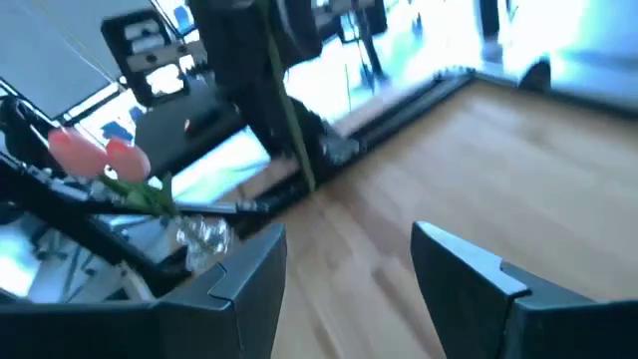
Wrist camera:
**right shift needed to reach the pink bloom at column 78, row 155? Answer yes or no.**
No

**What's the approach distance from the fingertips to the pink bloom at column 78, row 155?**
In the pointing direction, the distance still to close between the jaws and the pink bloom at column 78, row 155 is 15.8 cm.

